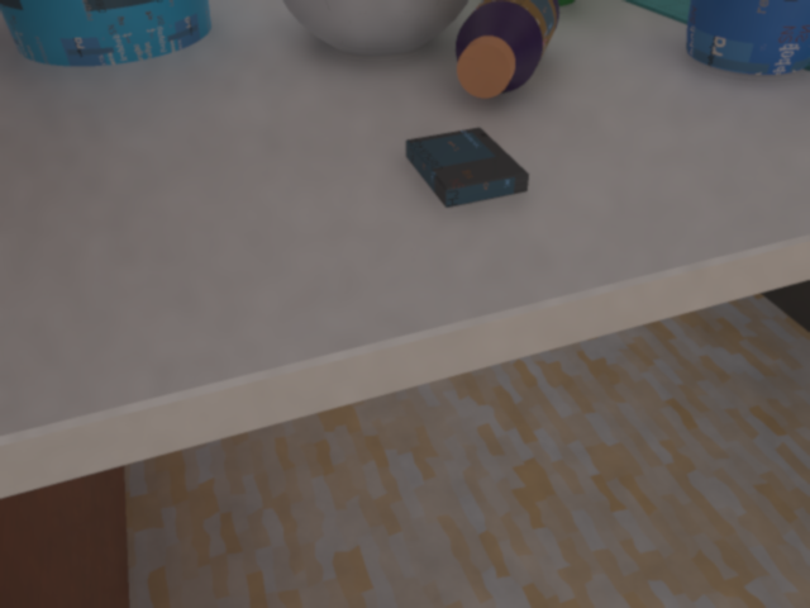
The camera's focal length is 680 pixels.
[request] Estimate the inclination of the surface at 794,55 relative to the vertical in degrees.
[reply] 9
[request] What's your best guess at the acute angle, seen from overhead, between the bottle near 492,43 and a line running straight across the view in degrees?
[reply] 71
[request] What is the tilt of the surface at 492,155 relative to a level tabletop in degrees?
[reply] 0
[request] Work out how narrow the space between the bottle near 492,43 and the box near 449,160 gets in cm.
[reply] 4
